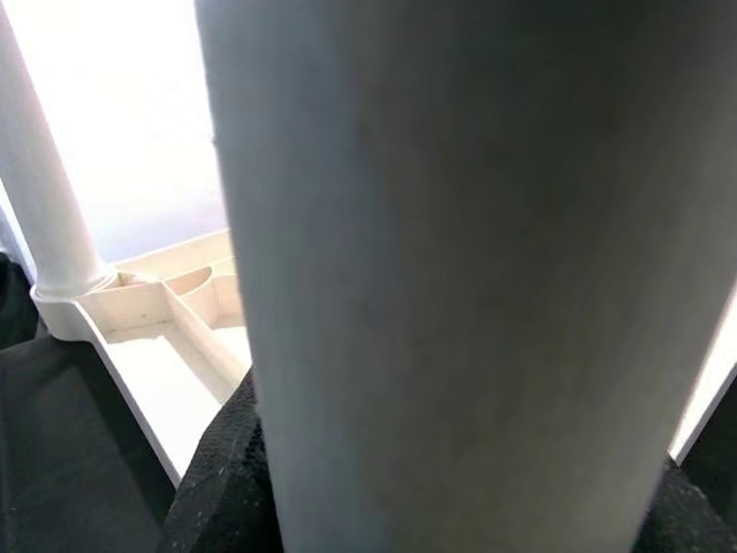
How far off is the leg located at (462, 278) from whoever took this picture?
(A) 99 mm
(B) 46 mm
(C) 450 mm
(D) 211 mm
B
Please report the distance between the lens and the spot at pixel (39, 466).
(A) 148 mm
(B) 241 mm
B
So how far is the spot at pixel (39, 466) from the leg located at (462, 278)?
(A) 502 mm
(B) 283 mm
B
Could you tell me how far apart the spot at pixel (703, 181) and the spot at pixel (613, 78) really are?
14 mm.
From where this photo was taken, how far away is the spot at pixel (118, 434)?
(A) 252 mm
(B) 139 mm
A
